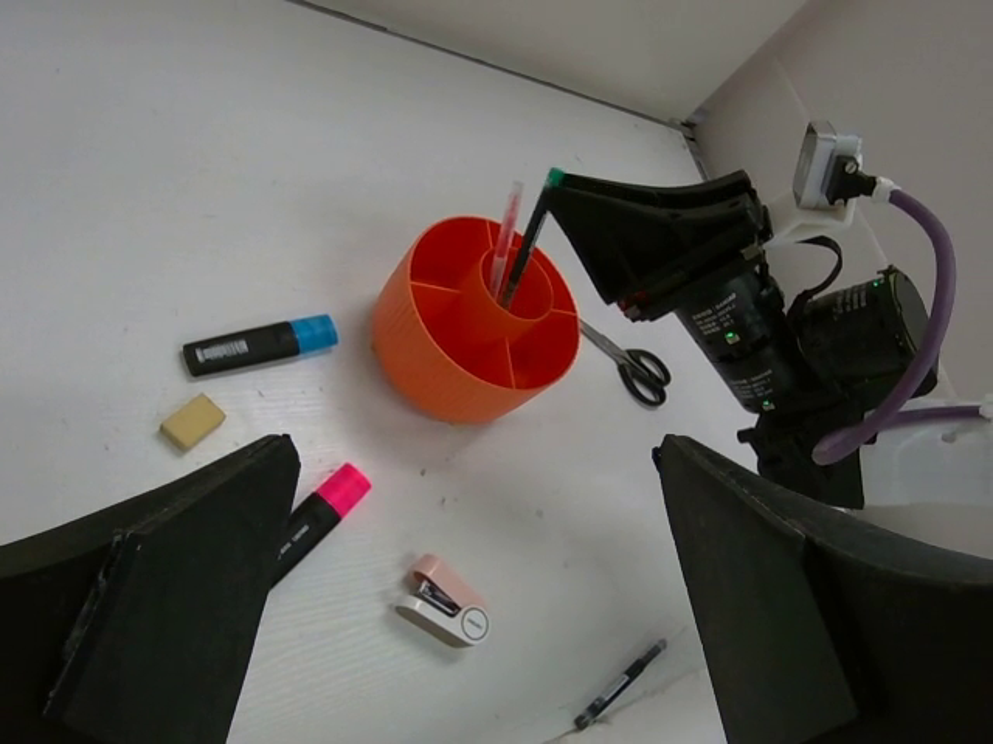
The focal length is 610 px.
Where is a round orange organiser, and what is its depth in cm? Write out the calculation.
Pixel: (450, 335)
Edge pixels: (394, 273), (556, 382)
Size in pixels = √((556 - 394)² + (382 - 273)²) = 195 px
Physical size ≈ 14.2 cm
Depth = focal length · physical size / size in pixels = 610 · 14.2 / 195 = 44.4 cm
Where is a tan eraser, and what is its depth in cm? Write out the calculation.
Pixel: (193, 420)
Edge pixels: (170, 440), (215, 403)
Size in pixels = √((215 - 170)² + (440 - 403)²) = 58 px
Physical size ≈ 3.5 cm
Depth = focal length · physical size / size in pixels = 610 · 3.5 / 58 = 36.8 cm
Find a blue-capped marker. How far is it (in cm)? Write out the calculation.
Pixel: (256, 344)
Edge pixels: (183, 362), (335, 330)
Size in pixels = √((335 - 183)² + (362 - 330)²) = 155 px
Physical size ≈ 10.5 cm
Depth = focal length · physical size / size in pixels = 610 · 10.5 / 155 = 41.3 cm
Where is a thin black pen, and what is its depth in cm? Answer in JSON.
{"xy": [621, 685], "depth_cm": 47.2}
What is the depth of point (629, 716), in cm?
47.2
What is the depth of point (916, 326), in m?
0.341
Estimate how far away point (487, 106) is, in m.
0.701
